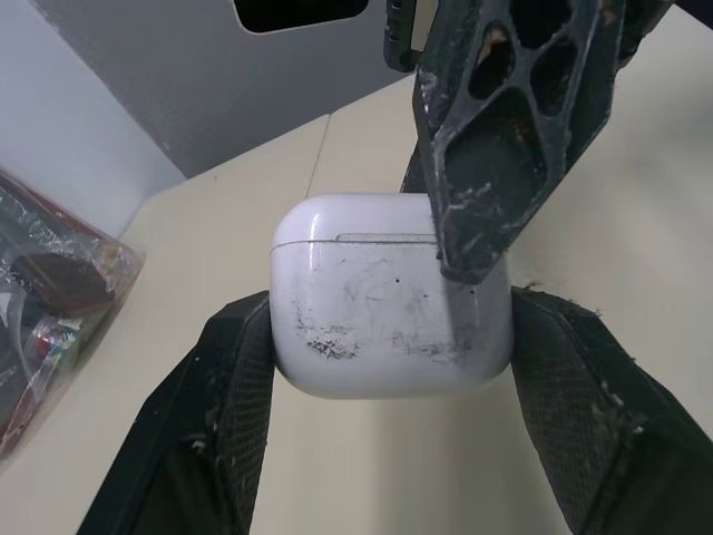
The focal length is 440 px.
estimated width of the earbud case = 4.8 cm
